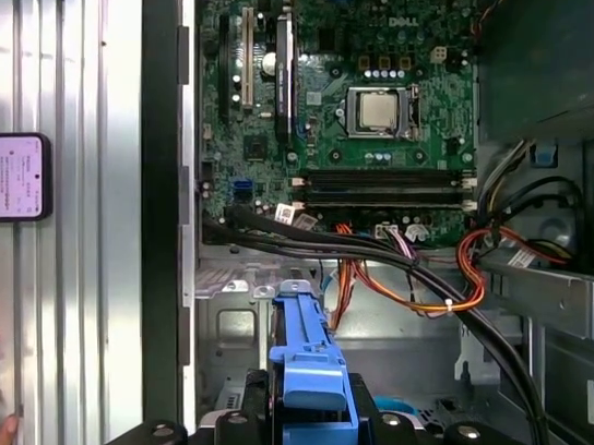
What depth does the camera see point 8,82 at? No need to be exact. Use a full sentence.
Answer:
The range from the camera to point 8,82 is 15 inches.
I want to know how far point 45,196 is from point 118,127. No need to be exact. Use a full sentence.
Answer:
The straight-line distance between point 45,196 and point 118,127 is 4 inches.
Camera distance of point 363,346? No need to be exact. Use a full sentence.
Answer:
Point 363,346 sits 16 inches from the camera.
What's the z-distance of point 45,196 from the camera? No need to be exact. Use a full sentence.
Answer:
Point 45,196 appears at a camera distance of 15 inches.
